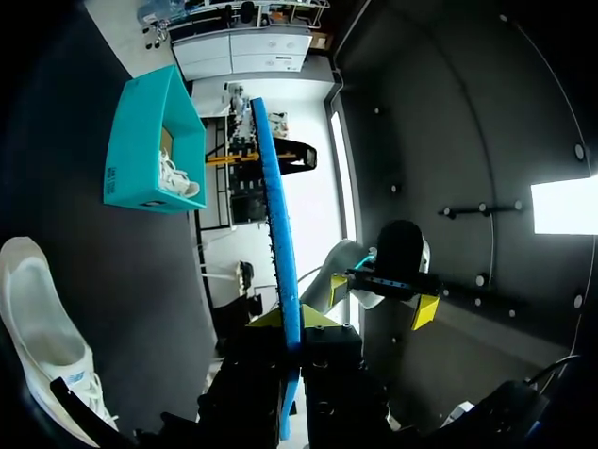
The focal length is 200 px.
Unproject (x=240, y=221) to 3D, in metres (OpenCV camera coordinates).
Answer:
(-0.799, -0.048, 2.672)

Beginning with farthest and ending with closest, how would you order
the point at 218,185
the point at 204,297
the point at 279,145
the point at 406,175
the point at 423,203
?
the point at 218,185, the point at 406,175, the point at 423,203, the point at 279,145, the point at 204,297

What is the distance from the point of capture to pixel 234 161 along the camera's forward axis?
2.37m

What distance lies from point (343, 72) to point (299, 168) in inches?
92.56

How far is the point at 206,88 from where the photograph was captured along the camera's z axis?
2.25 metres

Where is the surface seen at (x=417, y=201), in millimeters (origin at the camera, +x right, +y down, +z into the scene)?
(1740, -349, 2554)

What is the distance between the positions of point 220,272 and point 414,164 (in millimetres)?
3445

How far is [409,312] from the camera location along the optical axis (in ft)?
9.20

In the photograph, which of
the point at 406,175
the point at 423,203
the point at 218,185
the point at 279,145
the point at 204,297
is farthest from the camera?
the point at 218,185

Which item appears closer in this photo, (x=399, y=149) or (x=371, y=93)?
(x=399, y=149)

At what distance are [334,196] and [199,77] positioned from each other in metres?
3.12

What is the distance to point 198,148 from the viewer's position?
613mm

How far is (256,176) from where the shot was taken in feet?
8.13

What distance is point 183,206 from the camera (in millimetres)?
486

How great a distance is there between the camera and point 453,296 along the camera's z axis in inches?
68.04

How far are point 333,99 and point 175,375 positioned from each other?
420.6cm

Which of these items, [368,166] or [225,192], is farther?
[368,166]

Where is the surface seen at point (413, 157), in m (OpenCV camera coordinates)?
(1.689, -0.990, 2.478)

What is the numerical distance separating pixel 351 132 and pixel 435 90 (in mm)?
1702

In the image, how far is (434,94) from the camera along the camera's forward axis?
1.74 metres

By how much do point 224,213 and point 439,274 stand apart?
3329 mm

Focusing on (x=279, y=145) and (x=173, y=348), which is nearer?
(x=173, y=348)

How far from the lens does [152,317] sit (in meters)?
0.36
